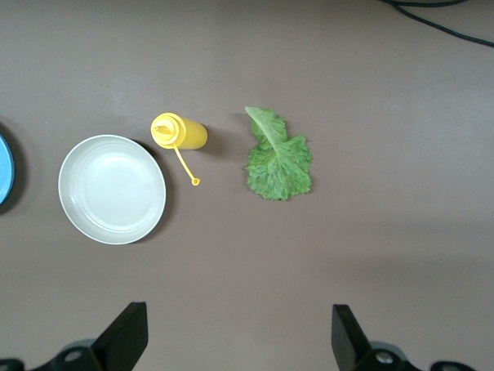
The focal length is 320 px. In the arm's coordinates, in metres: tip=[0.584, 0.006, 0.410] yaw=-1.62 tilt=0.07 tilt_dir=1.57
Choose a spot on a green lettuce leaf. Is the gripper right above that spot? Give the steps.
Green lettuce leaf: pixel (280, 160)
Spot straight below the gripper: (271, 202)
Error right in the picture ~ 0.016 m
Error up in the picture ~ 0.075 m
Picture right, in the arm's axes = (cos(yaw), sin(yaw)) = (cos(-1.62), sin(-1.62)) = (-0.049, -0.999)
Picture up, in the arm's axes = (-sin(yaw), cos(yaw)) = (0.999, -0.049)
Move = error right * picture right + error up * picture up = 0.016 * (-0.049, -0.999) + 0.075 * (0.999, -0.049) = (0.074, -0.020) m
Target = tip + move = (0.584, 0.006) + (0.074, -0.020) = (0.658, -0.014) m
Length of the move = sqrt(0.074**2 + (-0.020)**2) = 0.077 m
Lined up (within 0.02 m)? 0.077 >= 0.02, so no
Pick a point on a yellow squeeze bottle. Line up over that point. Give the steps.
Yellow squeeze bottle: pixel (173, 131)
Spot straight below the gripper: (271, 202)
Error right in the picture ~ -0.121 m
Error up in the picture ~ 0.114 m
Picture right, in the arm's axes = (cos(yaw), sin(yaw)) = (cos(-1.62), sin(-1.62)) = (-0.049, -0.999)
Picture up, in the arm's axes = (-sin(yaw), cos(yaw)) = (0.999, -0.049)
Move = error right * picture right + error up * picture up = -0.121 * (-0.049, -0.999) + 0.114 * (0.999, -0.049) = (0.120, 0.115) m
Target = tip + move = (0.584, 0.006) + (0.120, 0.115) = (0.704, 0.121) m
Length of the move = sqrt(0.120**2 + 0.115**2) = 0.166 m
Lined up before moving (within 0.02 m)? 0.166 >= 0.02, so no
